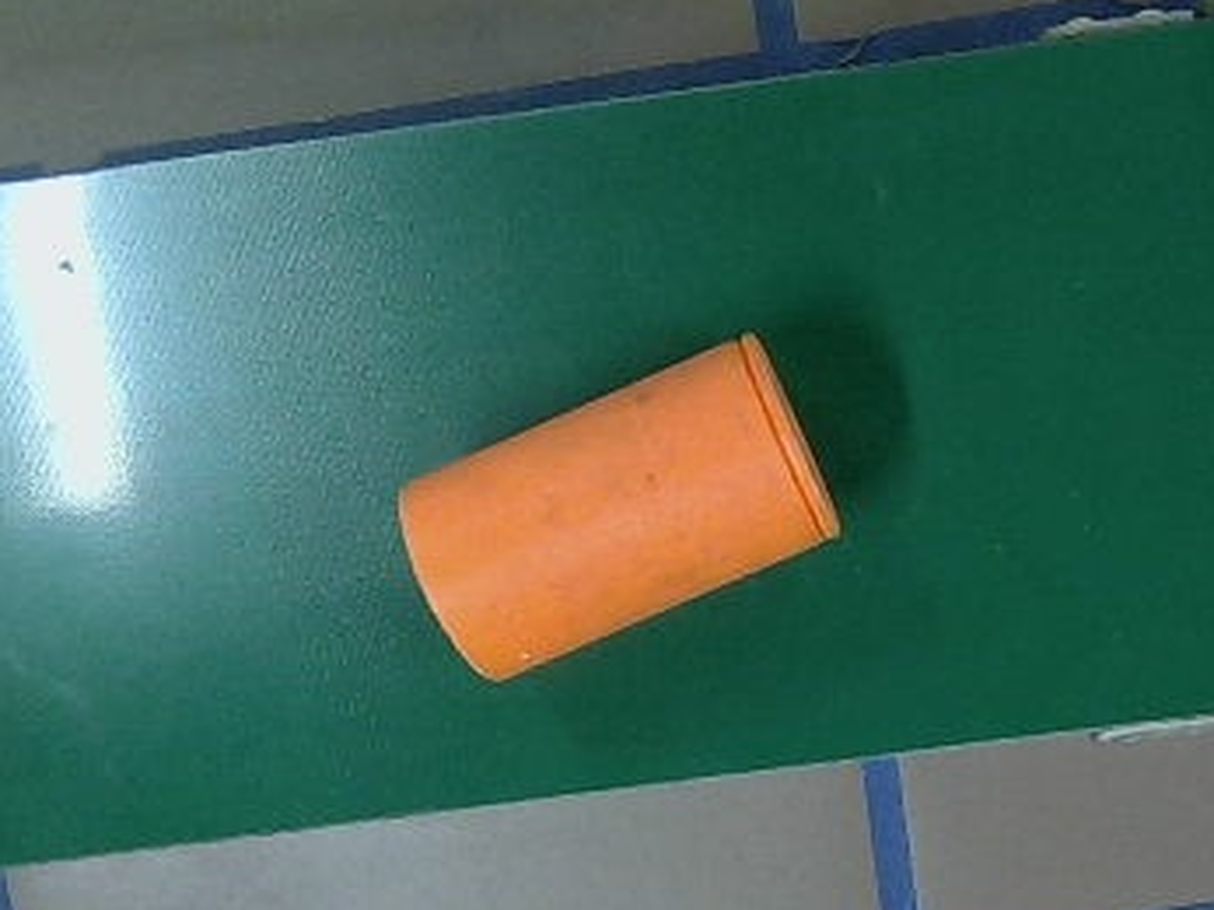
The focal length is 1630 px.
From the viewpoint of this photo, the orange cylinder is 13.0 inches away.
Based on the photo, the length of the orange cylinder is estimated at 3.3 inches.
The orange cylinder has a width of 1.8 inches.
